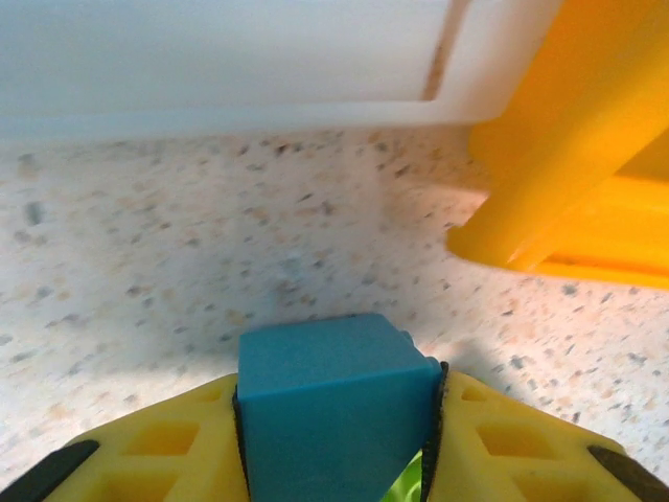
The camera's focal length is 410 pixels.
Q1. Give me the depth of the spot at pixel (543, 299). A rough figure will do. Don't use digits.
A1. five inches

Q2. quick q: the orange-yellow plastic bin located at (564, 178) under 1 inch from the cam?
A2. no

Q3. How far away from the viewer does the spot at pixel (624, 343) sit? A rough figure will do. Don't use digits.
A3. five inches

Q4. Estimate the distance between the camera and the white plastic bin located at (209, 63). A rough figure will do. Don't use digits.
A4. two inches

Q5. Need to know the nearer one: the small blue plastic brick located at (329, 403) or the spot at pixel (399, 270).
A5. the small blue plastic brick located at (329, 403)

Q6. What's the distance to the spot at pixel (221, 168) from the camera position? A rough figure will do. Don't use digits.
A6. four inches

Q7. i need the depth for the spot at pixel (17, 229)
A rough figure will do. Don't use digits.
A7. four inches

